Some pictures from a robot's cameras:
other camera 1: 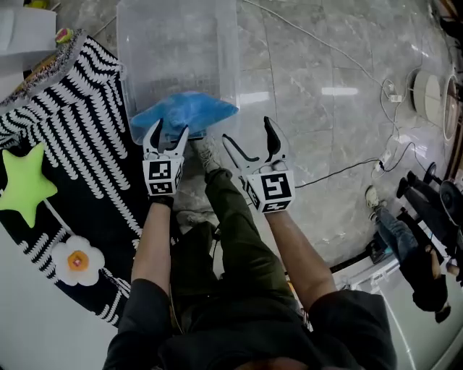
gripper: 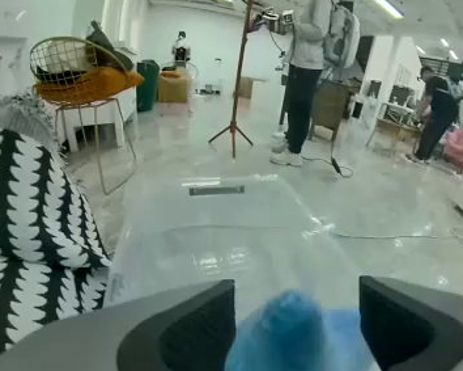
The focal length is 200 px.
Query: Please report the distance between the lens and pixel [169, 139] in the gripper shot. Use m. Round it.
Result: It's 1.9 metres away.
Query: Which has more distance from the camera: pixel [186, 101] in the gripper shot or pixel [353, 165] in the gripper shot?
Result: Looks like pixel [186, 101] in the gripper shot.
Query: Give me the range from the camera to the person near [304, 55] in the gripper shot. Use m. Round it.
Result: Its depth is about 1.1 metres.
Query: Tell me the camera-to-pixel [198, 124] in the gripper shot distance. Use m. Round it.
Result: The depth is 2.4 metres.
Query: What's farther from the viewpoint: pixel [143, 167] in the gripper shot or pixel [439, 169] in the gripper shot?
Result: My answer is pixel [439, 169] in the gripper shot.
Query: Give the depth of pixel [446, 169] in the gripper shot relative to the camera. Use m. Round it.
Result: About 1.9 metres.
